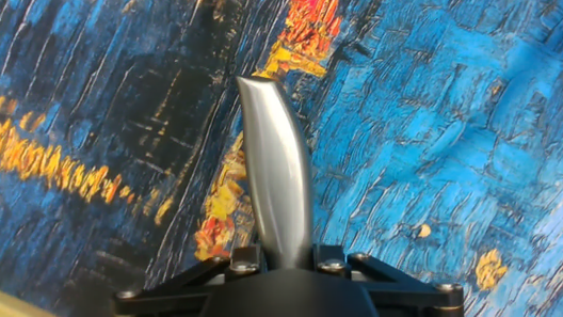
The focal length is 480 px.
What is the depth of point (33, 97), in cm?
30.1
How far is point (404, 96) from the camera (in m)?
0.295
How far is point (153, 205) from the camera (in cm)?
30.4
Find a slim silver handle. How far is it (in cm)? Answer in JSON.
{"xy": [276, 152], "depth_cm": 16.6}
